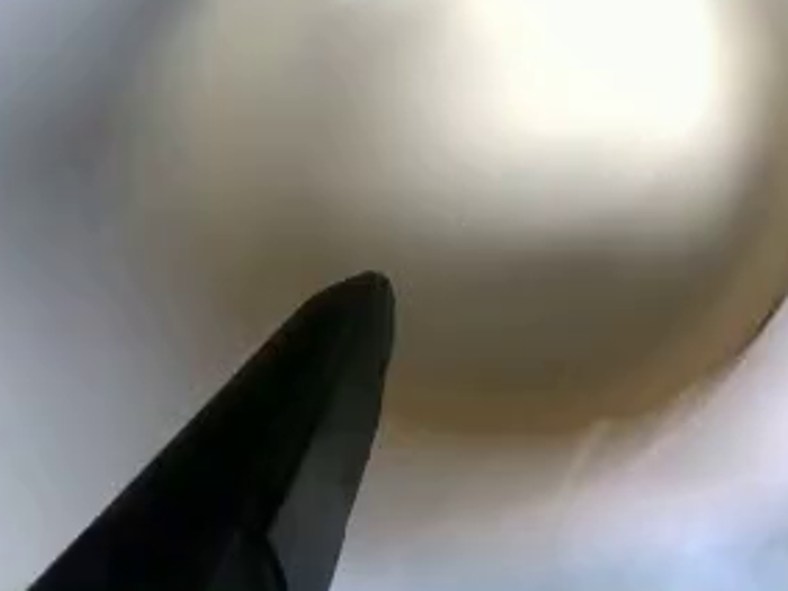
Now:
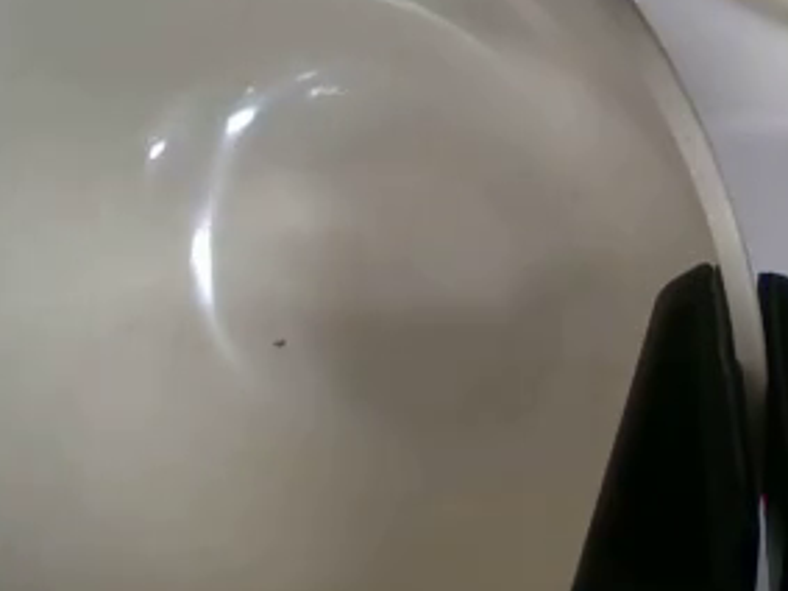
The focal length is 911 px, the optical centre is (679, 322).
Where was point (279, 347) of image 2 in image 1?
out of view
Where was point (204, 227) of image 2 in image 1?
out of view
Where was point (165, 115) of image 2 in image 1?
out of view
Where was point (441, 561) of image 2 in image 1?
out of view
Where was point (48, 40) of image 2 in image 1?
out of view
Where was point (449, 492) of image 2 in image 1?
out of view
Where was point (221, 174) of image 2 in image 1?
out of view
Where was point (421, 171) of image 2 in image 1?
out of view
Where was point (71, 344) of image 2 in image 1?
out of view
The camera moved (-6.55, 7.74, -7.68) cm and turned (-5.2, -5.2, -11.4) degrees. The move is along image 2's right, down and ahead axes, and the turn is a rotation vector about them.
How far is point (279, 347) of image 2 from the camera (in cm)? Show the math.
In image 1: out of view, so can't triangulate
Estimated depth: about 18.0 cm
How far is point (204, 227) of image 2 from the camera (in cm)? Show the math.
In image 1: out of view, so can't triangulate
Estimated depth: about 17.5 cm
